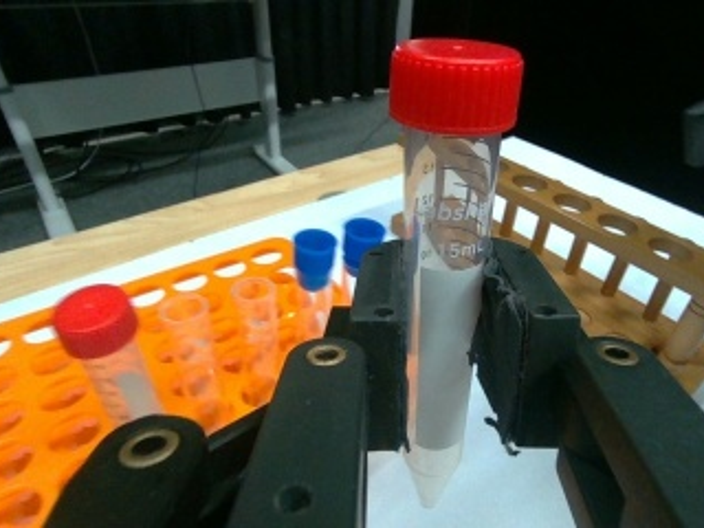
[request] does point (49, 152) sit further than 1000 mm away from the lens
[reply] yes
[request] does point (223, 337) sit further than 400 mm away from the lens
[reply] no
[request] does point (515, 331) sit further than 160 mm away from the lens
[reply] no
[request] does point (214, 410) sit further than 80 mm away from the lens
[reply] yes
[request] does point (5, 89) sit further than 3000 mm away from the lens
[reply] no
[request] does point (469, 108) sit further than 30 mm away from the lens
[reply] yes
